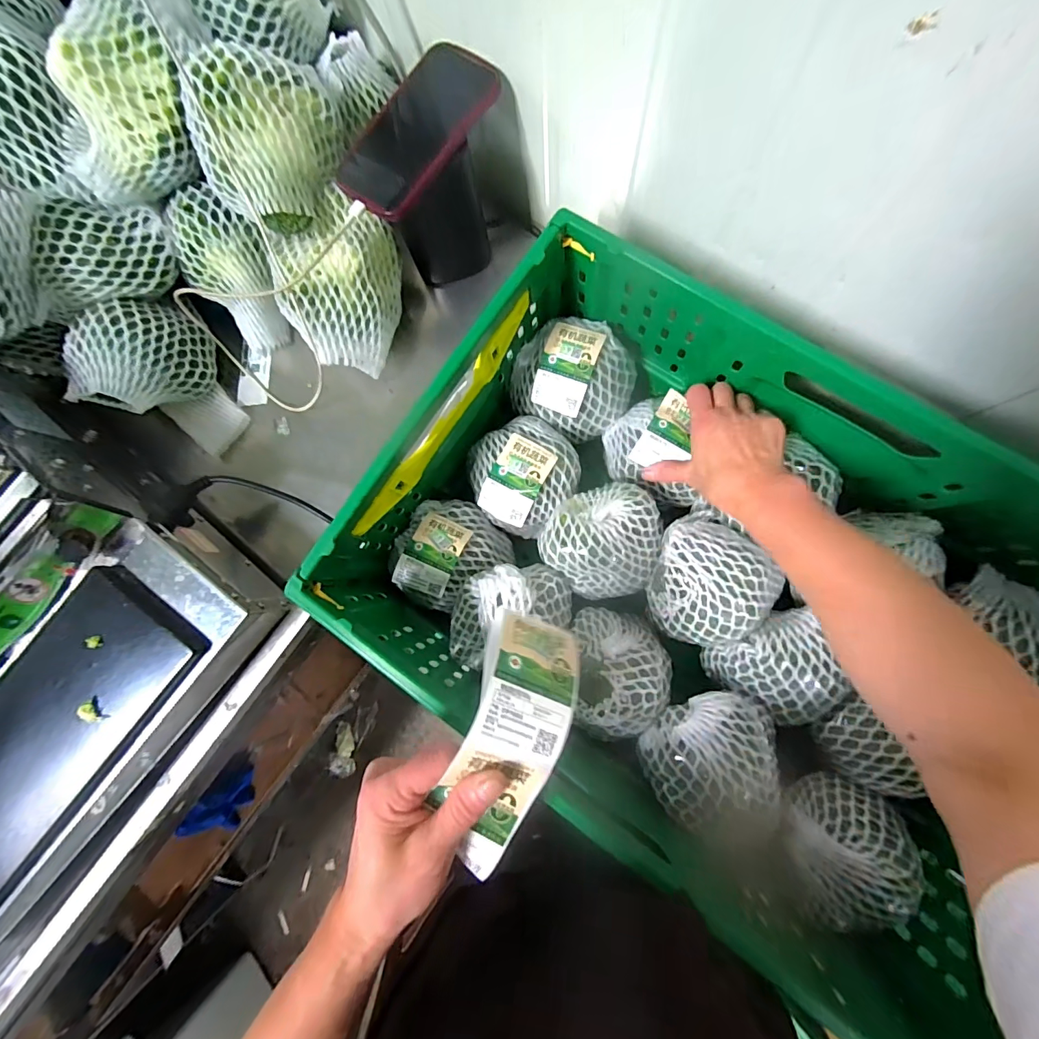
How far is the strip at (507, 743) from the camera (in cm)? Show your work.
Opposite edges: (553, 624), (466, 868)
Real span ≈ 15.9 cm
Span in the image = √((553 − 466)² + (868 − 624)²) = 259 px
Focal length ≈ 450 px
Depth = focal length × real span ÷ span in the image = 450 × 15.9 ÷ 259 = 27.6 cm
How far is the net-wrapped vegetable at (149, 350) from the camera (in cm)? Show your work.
Opposite edges: (62, 356), (216, 356)
Real span ≈ 17.1 cm
Span in the image = 216 − 62 = 154 px
Depth = focal length × real span ÷ span in the image = 450 × 17.1 ÷ 154 = 50.0 cm
